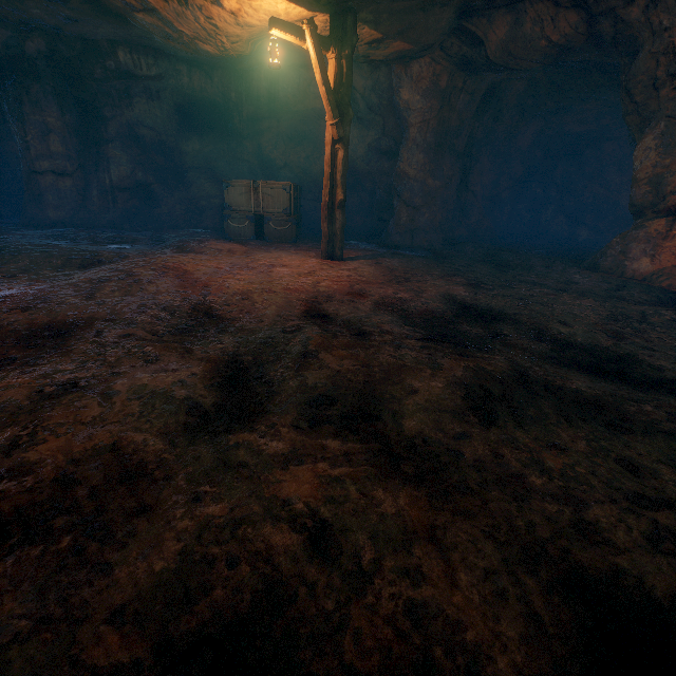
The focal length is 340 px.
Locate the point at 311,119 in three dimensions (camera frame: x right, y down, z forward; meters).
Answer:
(-1.00, -8.10, 12.55)

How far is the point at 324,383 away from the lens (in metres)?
2.76

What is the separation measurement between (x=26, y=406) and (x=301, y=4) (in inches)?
305

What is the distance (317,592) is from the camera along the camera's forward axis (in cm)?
134

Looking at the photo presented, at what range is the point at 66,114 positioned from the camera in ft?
33.6

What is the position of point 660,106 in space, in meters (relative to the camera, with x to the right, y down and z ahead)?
(6.31, -4.53, 6.61)

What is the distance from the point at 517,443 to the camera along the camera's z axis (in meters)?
2.22

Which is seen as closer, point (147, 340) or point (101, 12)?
point (147, 340)

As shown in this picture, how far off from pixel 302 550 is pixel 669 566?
1614 millimetres

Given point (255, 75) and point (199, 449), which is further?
point (255, 75)

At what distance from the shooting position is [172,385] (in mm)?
2637

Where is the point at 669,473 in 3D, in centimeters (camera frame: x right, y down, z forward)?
(199, 82, 203)

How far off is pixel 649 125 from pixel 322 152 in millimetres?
9422

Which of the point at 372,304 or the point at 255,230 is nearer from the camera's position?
the point at 372,304

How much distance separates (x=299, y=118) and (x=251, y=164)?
2.57 meters

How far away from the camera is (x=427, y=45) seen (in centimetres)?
796

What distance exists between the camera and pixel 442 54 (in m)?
8.48

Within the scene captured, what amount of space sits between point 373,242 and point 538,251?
5.47 m

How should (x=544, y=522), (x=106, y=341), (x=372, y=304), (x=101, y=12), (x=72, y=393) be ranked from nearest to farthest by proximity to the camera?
(x=544, y=522) → (x=72, y=393) → (x=106, y=341) → (x=372, y=304) → (x=101, y=12)

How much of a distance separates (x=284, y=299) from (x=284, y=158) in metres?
10.5

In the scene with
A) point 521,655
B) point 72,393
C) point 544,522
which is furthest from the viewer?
point 72,393

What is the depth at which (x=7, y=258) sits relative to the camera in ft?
19.5

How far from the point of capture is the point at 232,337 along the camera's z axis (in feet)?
11.8
